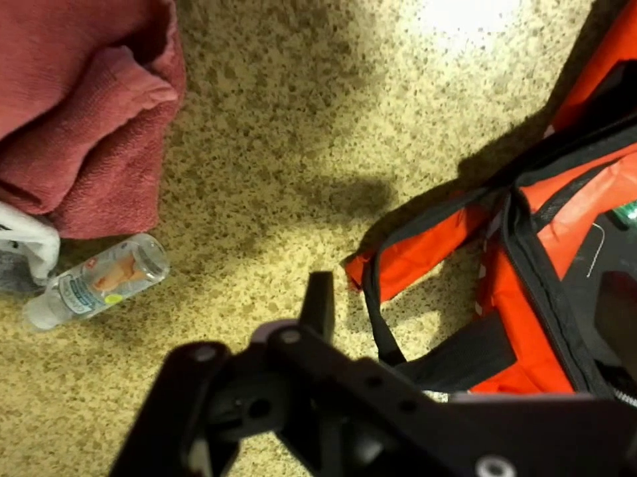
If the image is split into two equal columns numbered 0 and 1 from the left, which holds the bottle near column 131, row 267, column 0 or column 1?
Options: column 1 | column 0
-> column 0
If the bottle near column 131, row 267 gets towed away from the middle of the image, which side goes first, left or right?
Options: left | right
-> left
